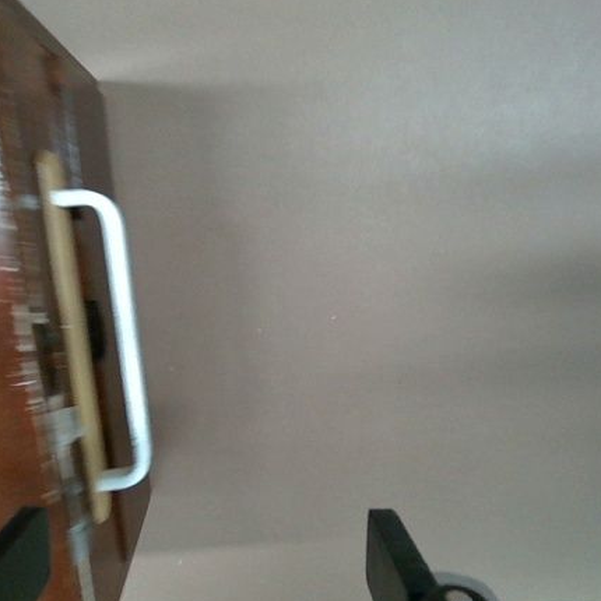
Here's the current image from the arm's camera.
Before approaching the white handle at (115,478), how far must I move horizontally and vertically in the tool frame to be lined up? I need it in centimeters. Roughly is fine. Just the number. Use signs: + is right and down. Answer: [-6, 3]
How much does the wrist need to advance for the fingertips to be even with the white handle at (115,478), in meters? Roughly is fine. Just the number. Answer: 0.14
